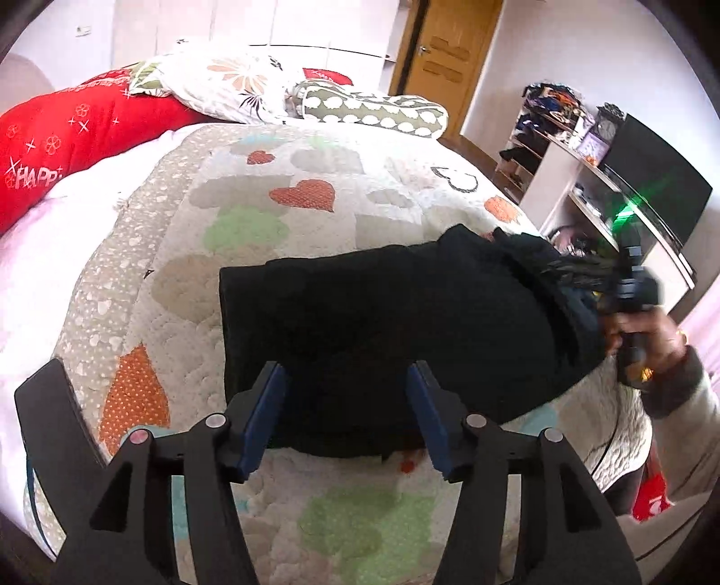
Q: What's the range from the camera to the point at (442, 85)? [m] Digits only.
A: 2.199
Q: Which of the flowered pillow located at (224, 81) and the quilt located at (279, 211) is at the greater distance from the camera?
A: flowered pillow
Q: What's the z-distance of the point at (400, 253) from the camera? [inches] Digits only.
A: 10.4
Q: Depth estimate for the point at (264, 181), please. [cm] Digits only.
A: 36.6
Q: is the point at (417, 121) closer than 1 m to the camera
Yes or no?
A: yes
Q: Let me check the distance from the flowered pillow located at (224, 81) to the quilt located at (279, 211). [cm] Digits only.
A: 43.9
